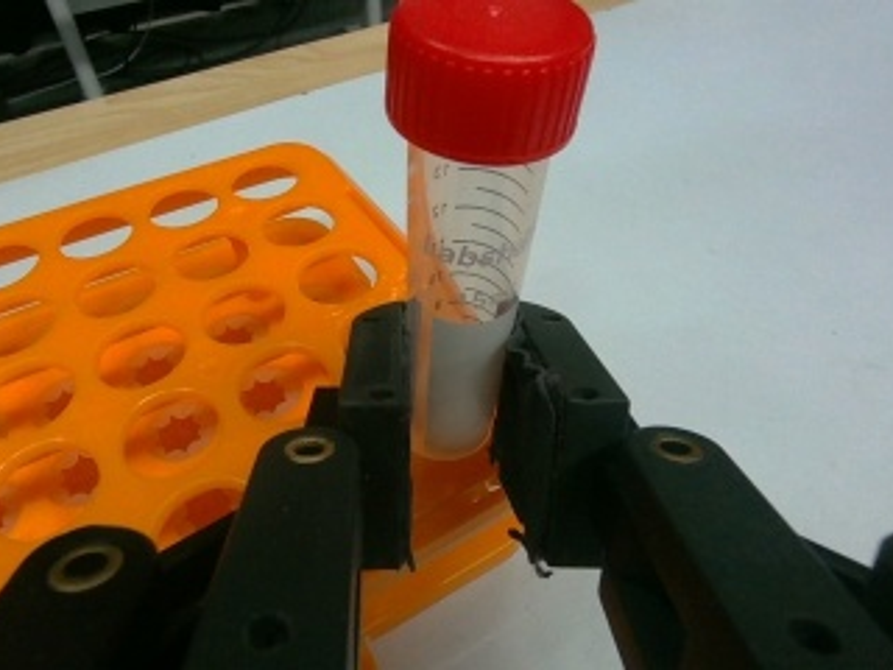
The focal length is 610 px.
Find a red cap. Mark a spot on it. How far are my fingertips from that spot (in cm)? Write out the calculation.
Where the fingertips would meet: pixel (450, 376), depth ≈ 11.4 cm
Red cap: pixel (486, 57), depth ≈ 4.7 cm
Ahead = object depth − fingertip depth = 4.7 − 11.4 = -6.7 cm
Right of the fingertips ≈ -0.3 cm
Down from the fingertips ≈ -2.9 cm
Distance = √(ahead² + right² + down²) = √((-6.7)² + (-0.3)² + (-2.9)²) = 7.3 cm
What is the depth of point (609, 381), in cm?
7.8
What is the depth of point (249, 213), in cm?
15.6
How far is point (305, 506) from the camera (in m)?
0.06
